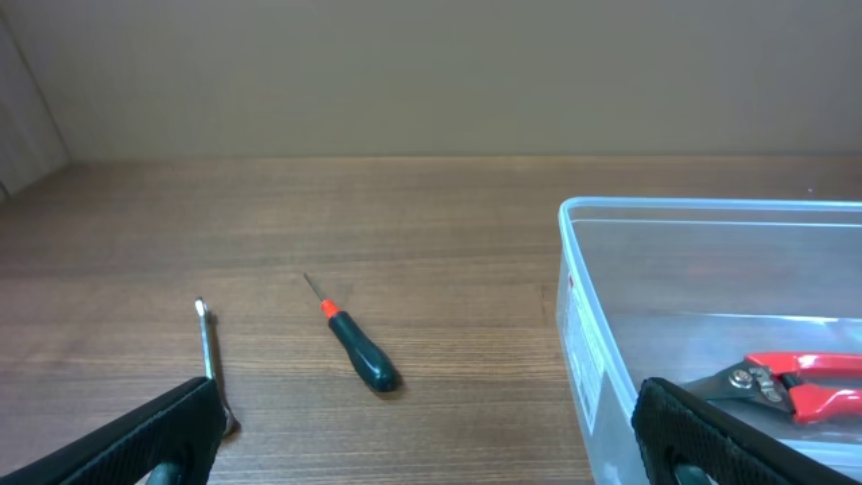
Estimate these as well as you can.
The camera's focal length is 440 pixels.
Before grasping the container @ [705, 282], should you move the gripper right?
yep
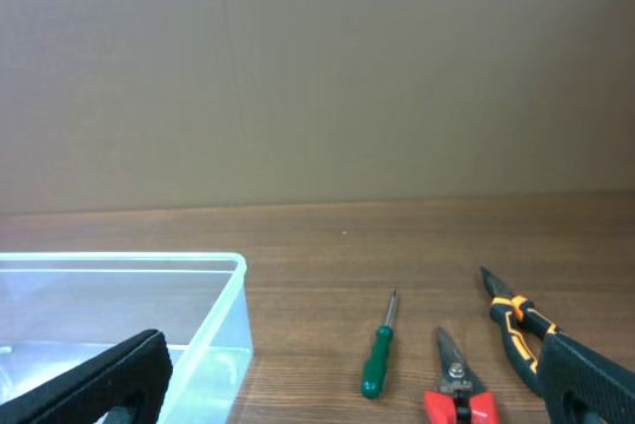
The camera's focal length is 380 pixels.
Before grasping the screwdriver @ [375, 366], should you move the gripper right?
yep
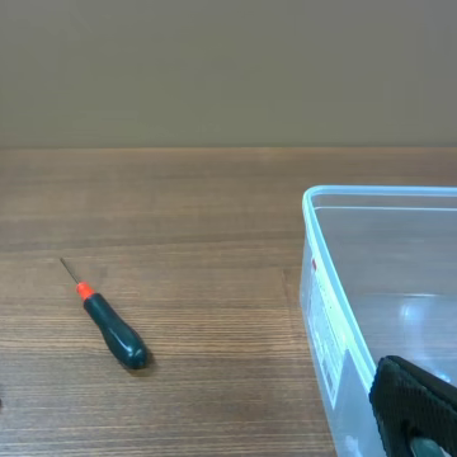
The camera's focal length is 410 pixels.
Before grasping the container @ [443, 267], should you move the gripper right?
yep
